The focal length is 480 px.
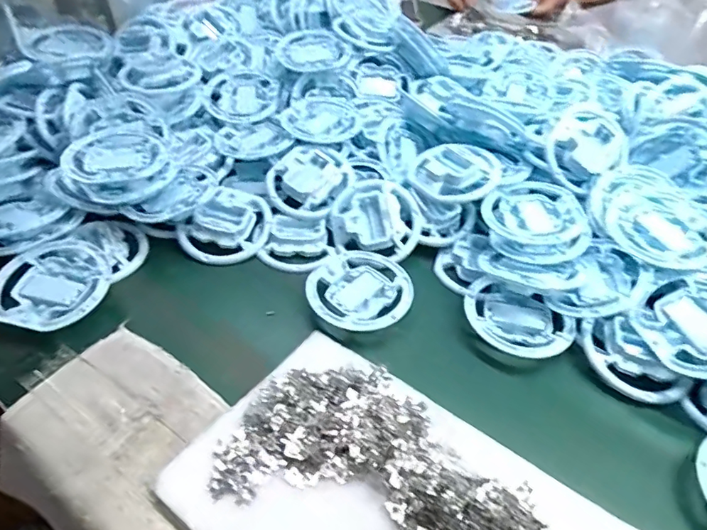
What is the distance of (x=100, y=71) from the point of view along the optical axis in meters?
0.667

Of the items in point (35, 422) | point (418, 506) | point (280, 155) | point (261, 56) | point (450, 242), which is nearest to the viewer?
point (418, 506)

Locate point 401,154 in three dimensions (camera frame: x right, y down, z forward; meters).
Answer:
(0.063, -0.145, 0.627)

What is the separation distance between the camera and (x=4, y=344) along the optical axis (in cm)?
46.1

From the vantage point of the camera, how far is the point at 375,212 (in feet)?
1.783

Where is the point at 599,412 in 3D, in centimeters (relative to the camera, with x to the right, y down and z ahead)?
(22.8, 13.7, 44.0)

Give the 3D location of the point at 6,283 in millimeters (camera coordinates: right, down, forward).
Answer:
(-341, 18, 477)

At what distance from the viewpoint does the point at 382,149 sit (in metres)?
0.593

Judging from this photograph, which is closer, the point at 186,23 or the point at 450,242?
the point at 450,242

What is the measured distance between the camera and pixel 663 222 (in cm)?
49.7

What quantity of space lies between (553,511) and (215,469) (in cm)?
25.1

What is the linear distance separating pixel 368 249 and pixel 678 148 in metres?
0.380

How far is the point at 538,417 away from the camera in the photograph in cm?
44.7

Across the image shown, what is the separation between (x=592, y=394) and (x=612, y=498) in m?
0.089

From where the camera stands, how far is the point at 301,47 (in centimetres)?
73.5

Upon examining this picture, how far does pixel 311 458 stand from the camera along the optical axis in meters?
0.363

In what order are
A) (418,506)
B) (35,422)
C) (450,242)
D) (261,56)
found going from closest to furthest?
1. (418,506)
2. (35,422)
3. (450,242)
4. (261,56)

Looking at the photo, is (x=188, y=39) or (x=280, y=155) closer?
(x=280, y=155)

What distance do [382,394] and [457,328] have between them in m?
0.123

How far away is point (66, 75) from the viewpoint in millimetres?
629

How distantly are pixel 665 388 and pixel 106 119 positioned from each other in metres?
0.686

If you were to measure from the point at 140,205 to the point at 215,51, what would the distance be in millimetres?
314

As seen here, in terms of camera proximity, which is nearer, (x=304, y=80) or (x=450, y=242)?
(x=450, y=242)
